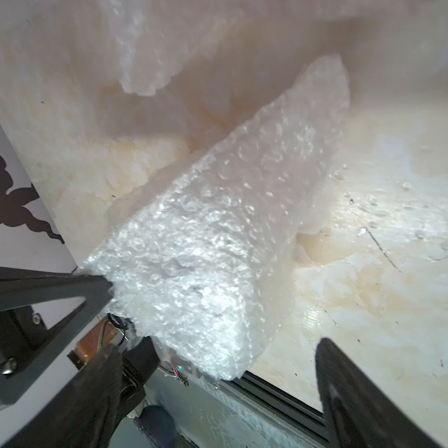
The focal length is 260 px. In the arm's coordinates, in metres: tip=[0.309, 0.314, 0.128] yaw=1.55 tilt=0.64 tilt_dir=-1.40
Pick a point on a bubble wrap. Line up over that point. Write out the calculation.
Bubble wrap: pixel (195, 253)
Spot straight below the gripper: (269, 287)
Gap right in the image ~ -0.035 m
Gap up in the image ~ 0.009 m
Image right, in the arm's axes = (cos(yaw), sin(yaw)) = (cos(1.55), sin(1.55)) = (0.021, 1.000)
Image up, in the arm's axes = (-sin(yaw), cos(yaw)) = (-1.000, 0.021)
Move = gap right * image right + gap up * image up = -0.035 * (0.021, 1.000) + 0.009 * (-1.000, 0.021) = (-0.010, -0.035) m
New position = tip + move = (0.309, 0.314) + (-0.010, -0.035) = (0.299, 0.279) m
Distance to move = sqrt((-0.010)**2 + (-0.035)**2) = 0.036 m
Lined up to begin with (within 0.02 m)? 0.036 >= 0.02, so no
